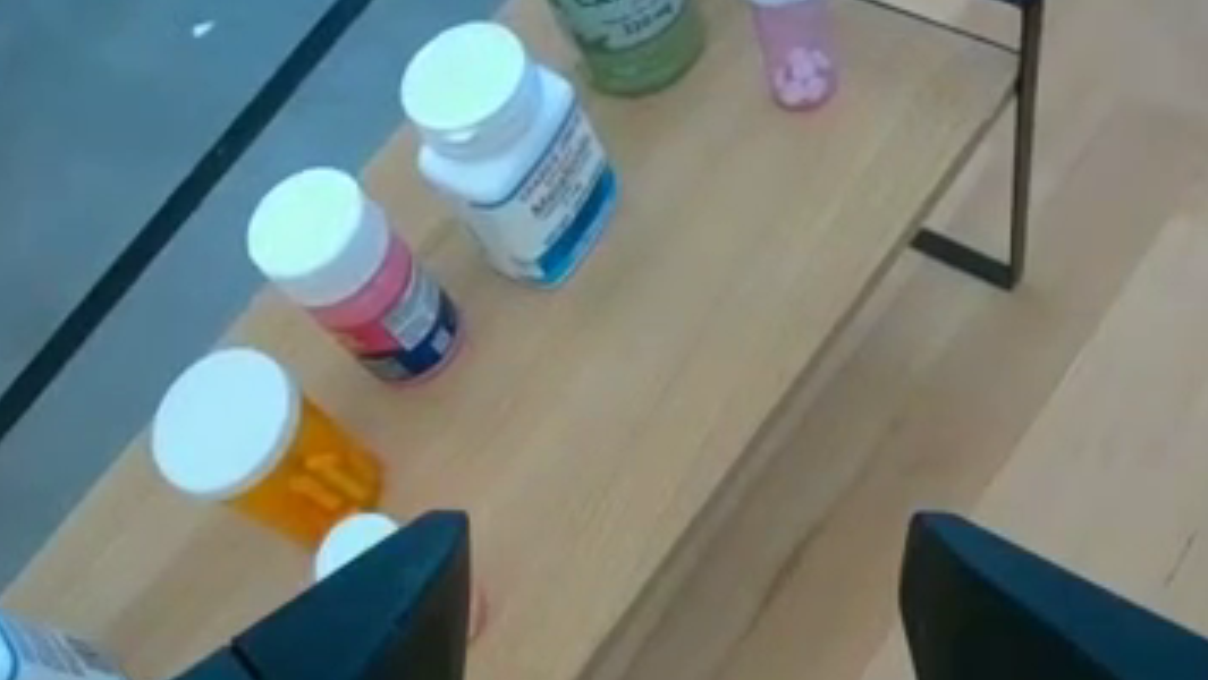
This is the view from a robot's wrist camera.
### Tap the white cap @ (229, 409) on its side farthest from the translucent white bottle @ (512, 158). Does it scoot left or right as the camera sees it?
Right

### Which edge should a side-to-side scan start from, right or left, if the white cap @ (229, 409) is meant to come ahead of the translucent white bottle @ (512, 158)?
Left

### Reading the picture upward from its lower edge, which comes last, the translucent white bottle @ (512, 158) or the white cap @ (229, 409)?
The translucent white bottle

